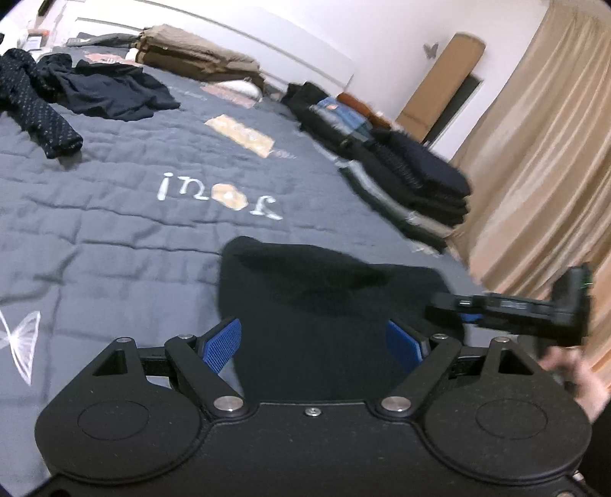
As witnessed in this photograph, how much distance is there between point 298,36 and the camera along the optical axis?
131.8 cm

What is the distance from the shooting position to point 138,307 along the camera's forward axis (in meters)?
0.20

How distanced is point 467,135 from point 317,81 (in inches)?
40.98

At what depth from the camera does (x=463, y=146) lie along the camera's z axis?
5.192 feet

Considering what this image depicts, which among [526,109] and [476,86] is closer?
[526,109]

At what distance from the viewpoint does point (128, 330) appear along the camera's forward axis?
0.595 ft

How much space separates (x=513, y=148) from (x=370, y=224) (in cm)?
130.3

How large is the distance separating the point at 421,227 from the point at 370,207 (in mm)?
149

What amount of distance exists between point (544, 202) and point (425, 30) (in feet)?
5.02

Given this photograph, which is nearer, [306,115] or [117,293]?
[117,293]

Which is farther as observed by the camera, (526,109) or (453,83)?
(453,83)

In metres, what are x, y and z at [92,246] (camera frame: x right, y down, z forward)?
(-0.207, -0.006, 0.210)

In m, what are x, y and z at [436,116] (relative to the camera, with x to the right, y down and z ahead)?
(0.860, -0.954, 1.704)

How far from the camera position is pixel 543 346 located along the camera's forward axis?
22.2 cm

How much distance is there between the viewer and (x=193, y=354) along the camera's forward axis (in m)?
0.08

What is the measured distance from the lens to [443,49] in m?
1.69

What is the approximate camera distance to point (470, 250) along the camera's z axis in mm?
1460
